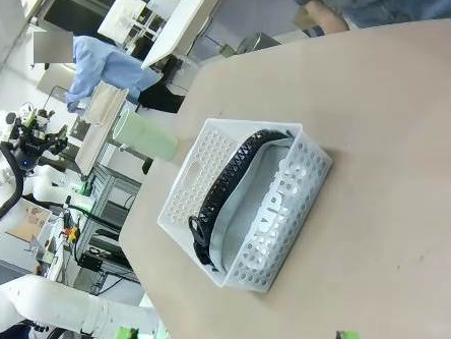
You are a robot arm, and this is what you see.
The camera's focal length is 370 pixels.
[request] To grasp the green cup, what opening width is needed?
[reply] The real width of the green cup is roughly 0.081 m.
